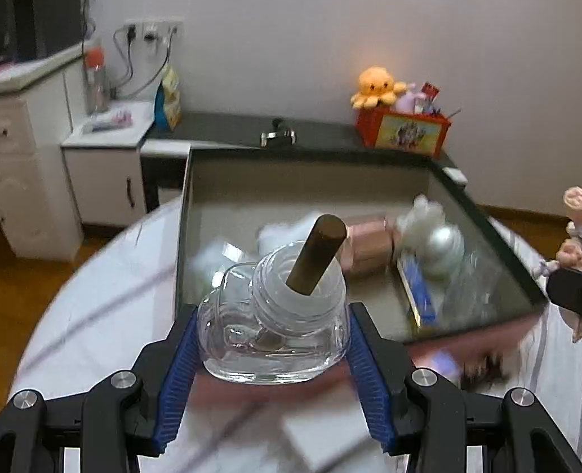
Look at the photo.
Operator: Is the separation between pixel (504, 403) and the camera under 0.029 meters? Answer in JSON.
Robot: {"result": false}
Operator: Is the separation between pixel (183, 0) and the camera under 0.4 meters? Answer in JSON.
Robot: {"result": false}
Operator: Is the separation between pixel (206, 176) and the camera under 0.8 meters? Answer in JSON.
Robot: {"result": true}
